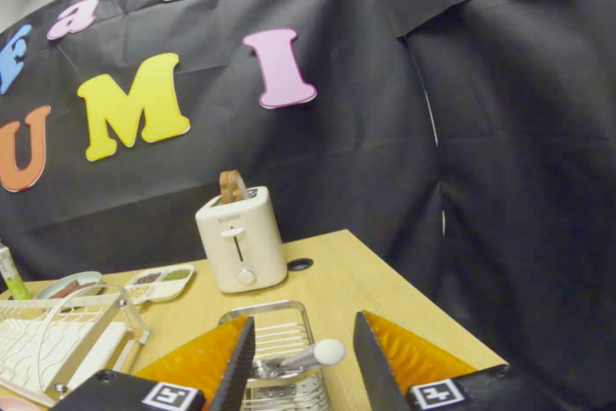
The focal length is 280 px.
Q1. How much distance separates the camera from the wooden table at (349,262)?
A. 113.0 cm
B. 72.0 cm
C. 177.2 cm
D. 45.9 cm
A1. D

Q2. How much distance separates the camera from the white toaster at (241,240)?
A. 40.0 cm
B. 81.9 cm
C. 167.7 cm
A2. A

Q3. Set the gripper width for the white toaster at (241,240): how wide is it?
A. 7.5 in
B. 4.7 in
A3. B

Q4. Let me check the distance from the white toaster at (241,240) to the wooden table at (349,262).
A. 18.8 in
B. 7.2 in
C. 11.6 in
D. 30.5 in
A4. B

